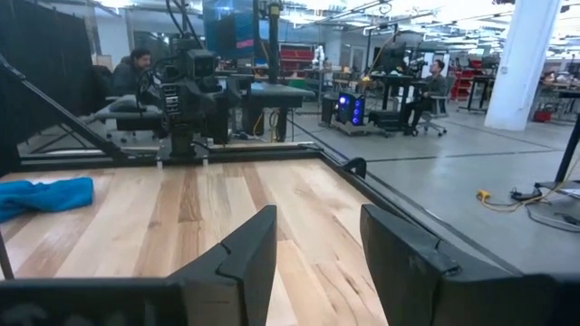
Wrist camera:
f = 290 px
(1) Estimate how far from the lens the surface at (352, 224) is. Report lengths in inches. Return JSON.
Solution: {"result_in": 19.7}
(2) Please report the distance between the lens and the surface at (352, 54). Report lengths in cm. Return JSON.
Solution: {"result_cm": 564.0}
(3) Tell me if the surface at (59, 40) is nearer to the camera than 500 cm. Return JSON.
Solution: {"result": true}
